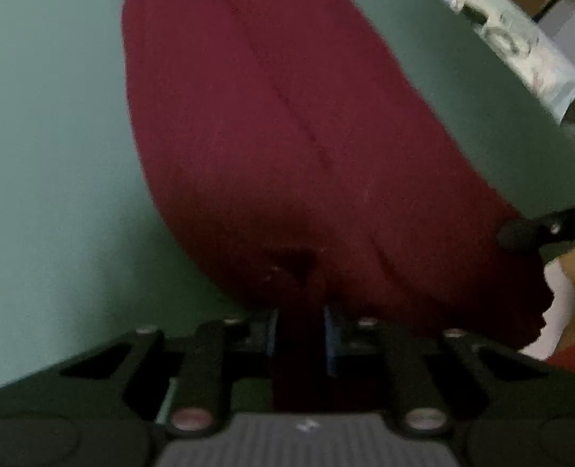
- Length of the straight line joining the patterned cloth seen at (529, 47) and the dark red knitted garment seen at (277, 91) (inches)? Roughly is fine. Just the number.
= 39
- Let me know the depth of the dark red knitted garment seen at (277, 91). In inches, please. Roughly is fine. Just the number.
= 10
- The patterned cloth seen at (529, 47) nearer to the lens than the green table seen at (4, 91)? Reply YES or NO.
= NO
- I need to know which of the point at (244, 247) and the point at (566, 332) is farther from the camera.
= point at (566, 332)
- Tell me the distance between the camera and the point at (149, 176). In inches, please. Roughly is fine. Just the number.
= 8
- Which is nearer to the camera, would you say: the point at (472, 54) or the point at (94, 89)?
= point at (94, 89)
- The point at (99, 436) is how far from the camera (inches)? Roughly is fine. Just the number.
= 2
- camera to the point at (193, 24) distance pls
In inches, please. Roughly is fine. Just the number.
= 10
